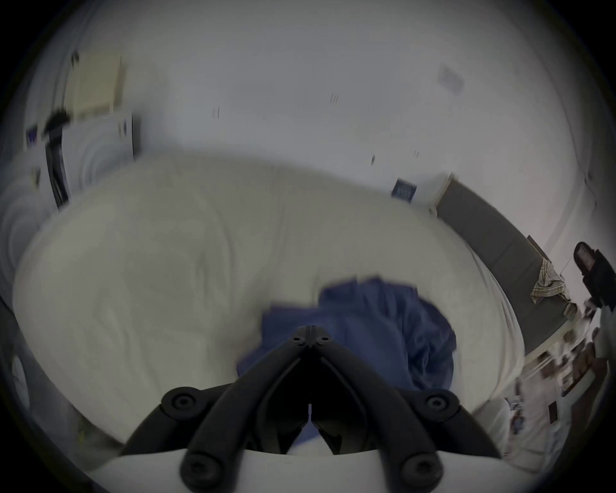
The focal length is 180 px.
Range to point (433, 108)?
1: 20.1 inches
2: 13.8 inches
3: 29.2 inches
Answer:
3
please estimate depth for point (252, 156)
1: 38.1 inches
2: 82.6 inches
3: 17.6 inches
4: 8.1 inches
Answer:
1
Please compute the straight-line distance between point (433, 108) and point (252, 156).
1: 32.0 inches
2: 46.9 inches
Answer:
2
Find the real distance, not the image one, between point (159, 285) and point (229, 341).
1: 3.8 inches
2: 12.2 inches
3: 6.8 inches
Answer:
3
How far away from the viewer does point (185, 271) sit?
1: 3.8 inches
2: 21.0 inches
3: 6.8 inches
4: 11.9 inches
Answer:
4
depth of point (229, 341)
1: 5.9 inches
2: 9.4 inches
3: 3.6 inches
Answer:
2
Does point (220, 188) fall at a range of less than 54 inches from the camera?
1: No
2: Yes
Answer:
2
Is point (159, 285) or point (359, 227) the nearer one?
1: point (359, 227)
2: point (159, 285)
Answer:
2
